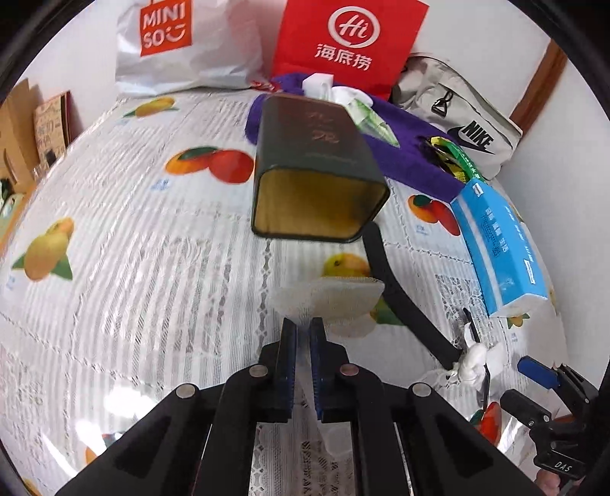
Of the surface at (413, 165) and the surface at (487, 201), the surface at (487, 201) is higher.
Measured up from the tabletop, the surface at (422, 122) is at 3.5 centimeters.
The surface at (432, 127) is 3.7 centimeters above the tabletop.
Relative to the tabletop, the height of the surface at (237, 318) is 0.0 centimeters.
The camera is 13.2 centimeters above the tabletop.
